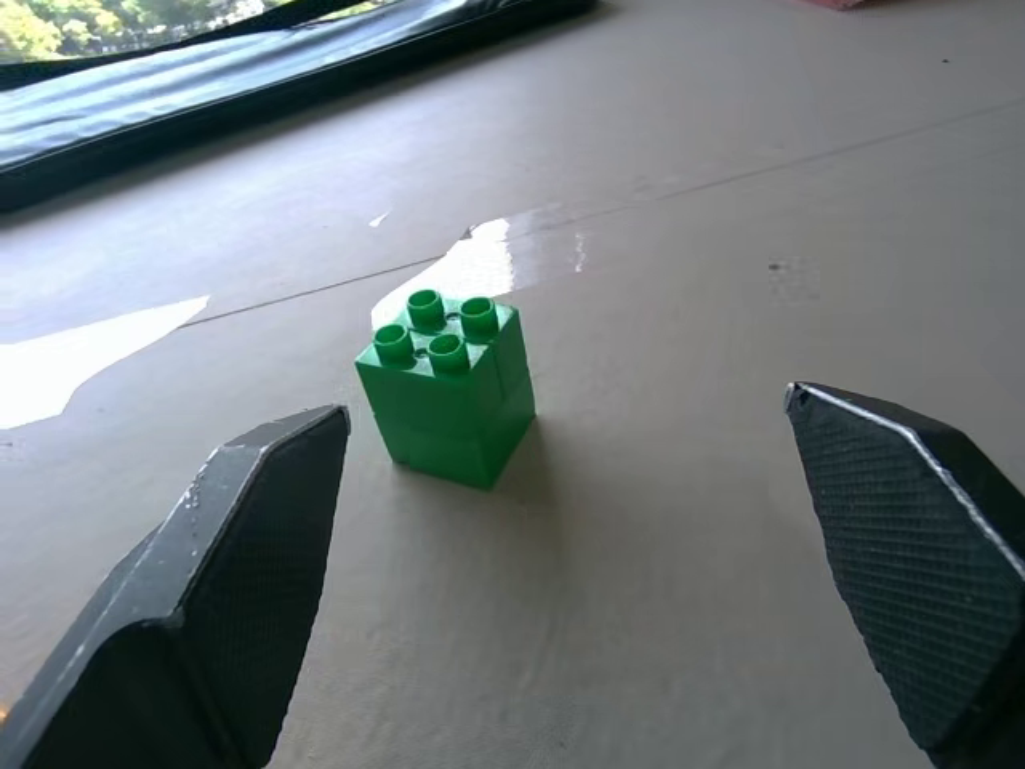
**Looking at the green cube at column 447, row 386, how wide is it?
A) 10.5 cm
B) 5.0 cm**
B) 5.0 cm

